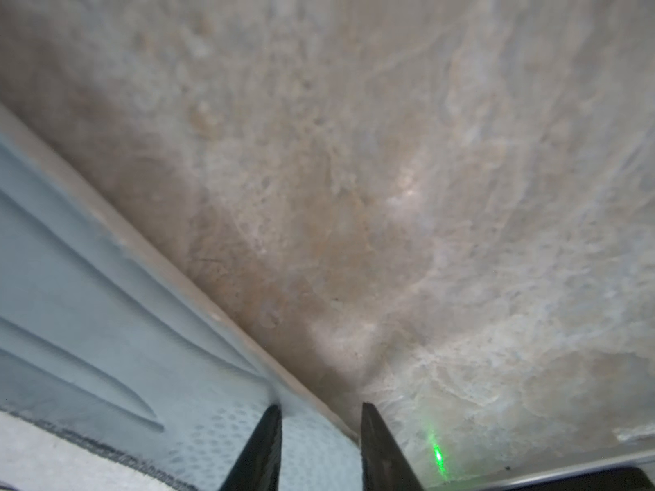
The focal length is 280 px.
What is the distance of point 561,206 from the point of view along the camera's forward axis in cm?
7.0

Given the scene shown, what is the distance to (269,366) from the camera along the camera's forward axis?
0.084 metres

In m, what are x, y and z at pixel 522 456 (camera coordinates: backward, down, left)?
(-0.144, 0.105, -0.103)

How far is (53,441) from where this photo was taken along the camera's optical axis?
100 millimetres

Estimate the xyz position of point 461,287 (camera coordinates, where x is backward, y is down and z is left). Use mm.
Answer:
(-82, 12, -39)

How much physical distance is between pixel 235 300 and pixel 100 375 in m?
0.049

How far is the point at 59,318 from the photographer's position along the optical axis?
6.8 cm

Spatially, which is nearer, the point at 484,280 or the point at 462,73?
the point at 462,73

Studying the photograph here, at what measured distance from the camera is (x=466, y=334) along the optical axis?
0.093 metres

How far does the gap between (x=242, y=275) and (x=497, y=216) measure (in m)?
0.067

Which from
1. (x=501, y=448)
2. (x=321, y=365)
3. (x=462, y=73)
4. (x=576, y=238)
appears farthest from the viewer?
(x=501, y=448)

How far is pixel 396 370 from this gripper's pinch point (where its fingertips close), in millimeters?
32

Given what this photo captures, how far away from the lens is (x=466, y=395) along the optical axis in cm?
11.2

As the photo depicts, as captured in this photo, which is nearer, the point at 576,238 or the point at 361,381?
the point at 576,238

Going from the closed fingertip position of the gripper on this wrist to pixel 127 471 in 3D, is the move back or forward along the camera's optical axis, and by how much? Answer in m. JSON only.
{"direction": "forward", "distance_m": 0.023}

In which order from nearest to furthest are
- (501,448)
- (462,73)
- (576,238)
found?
(462,73) → (576,238) → (501,448)

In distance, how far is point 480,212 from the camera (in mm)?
70

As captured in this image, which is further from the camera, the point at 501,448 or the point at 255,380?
the point at 501,448

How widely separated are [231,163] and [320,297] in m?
0.042

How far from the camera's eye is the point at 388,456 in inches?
2.63

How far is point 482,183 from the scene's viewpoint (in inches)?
2.59

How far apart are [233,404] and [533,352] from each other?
107 mm

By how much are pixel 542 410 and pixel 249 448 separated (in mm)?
127

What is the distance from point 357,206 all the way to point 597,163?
0.178ft

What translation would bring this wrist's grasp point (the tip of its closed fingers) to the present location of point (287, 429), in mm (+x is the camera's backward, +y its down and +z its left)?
(-7, 8, 12)

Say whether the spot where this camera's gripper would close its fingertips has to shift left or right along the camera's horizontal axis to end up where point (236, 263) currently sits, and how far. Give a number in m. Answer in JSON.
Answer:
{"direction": "left", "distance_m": 0.021}

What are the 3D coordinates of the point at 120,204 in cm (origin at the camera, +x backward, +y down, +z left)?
(-6.1, -0.9, 4.7)
